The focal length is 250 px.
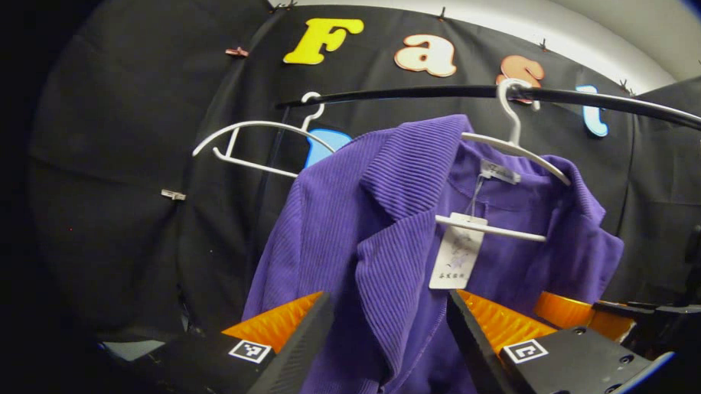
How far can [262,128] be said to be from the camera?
0.88m

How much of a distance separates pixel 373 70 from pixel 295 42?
1.377 ft

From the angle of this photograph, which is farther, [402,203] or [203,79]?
[203,79]

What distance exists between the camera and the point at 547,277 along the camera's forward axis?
19.2 centimetres

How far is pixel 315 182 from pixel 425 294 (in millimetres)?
176

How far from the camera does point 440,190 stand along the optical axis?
188 mm

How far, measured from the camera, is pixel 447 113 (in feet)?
2.34

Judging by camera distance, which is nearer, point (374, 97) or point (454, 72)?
point (374, 97)

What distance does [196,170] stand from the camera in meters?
0.90

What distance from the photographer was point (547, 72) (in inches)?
23.85

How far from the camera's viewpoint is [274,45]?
0.88 metres

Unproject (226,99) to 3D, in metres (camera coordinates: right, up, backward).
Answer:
(-0.562, 0.461, -0.892)

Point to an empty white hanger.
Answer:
(253, 148)

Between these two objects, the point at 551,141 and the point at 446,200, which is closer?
the point at 446,200

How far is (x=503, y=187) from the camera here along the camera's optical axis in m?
0.22

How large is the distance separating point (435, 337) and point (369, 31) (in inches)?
43.79

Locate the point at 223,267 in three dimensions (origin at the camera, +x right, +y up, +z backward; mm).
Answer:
(-539, -336, -894)

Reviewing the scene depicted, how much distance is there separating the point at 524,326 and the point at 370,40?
3.435 ft
